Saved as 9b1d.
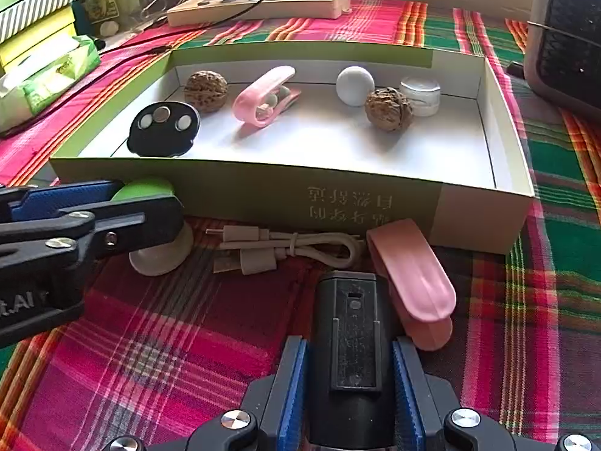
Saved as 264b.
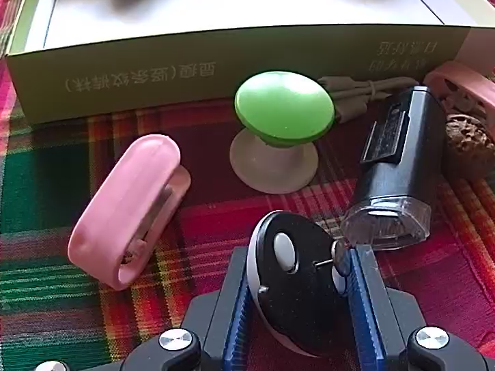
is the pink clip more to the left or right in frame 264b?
Left

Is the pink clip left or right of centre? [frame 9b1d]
Right

